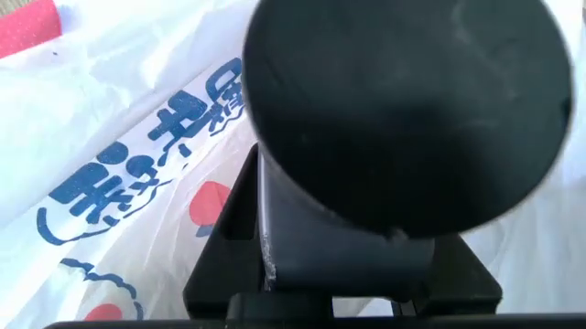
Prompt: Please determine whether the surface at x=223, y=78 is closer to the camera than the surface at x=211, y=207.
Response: yes

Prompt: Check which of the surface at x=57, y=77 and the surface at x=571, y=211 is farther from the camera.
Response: surface at x=571, y=211

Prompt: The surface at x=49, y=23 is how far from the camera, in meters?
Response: 0.071

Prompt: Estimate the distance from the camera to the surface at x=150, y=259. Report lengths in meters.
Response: 0.151

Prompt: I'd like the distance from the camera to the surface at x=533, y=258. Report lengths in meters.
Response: 0.165

